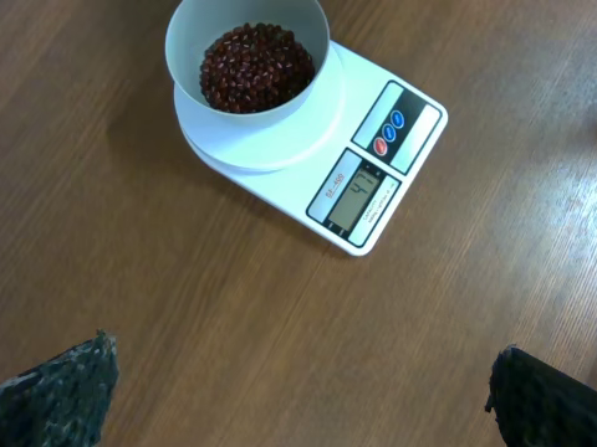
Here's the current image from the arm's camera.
**Question:** I want to know how far the spot at <332, 132> is from the camera. (in cm) A rough figure will do.
**Answer:** 34 cm

**Question:** In terms of distance to the camera, which is greater: the spot at <143, 41> or the spot at <219, 137>?
**Answer:** the spot at <143, 41>

**Question:** Quick check: how far is the spot at <583, 348> from the spot at <143, 41>? (in cm) A rough figure will do.
**Answer:** 48 cm

**Question:** From the camera's point of view, which is nearer: the spot at <30, 178> or the spot at <591, 353>?
**Answer:** the spot at <591, 353>

**Question:** Which of the spot at <583, 348> and the spot at <539, 34> is the camera farther from?
**Answer:** the spot at <539, 34>

**Question:** Compute the norm of the vector from the spot at <591, 353> to the spot at <539, 34>. (in cm) A rough figure will do.
**Answer:** 29 cm

**Question:** Now find how far the spot at <30, 178> is from the spot at <219, 137>. (in cm) A rough figure will do.
**Answer:** 19 cm

